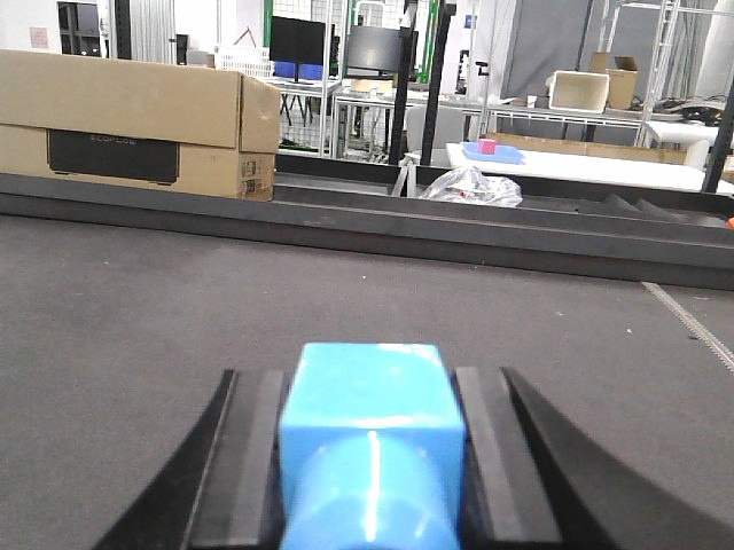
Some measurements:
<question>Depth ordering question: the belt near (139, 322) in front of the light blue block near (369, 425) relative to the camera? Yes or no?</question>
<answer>No</answer>
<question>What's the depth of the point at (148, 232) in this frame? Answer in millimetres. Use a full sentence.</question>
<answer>The distance from the camera to the point at (148, 232) is 1011 millimetres.</answer>
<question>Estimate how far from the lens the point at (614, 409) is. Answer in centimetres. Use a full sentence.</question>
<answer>In camera coordinates, the point at (614, 409) has a depth of 61 centimetres.</answer>
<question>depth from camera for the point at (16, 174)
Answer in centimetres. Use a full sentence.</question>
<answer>Measured from the camera, the point at (16, 174) is 100 centimetres away.</answer>
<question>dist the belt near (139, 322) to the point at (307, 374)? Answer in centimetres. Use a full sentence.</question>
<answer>The distance from the belt near (139, 322) to the point at (307, 374) is 67 centimetres.</answer>
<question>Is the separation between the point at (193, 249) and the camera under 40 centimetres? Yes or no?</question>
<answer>No</answer>
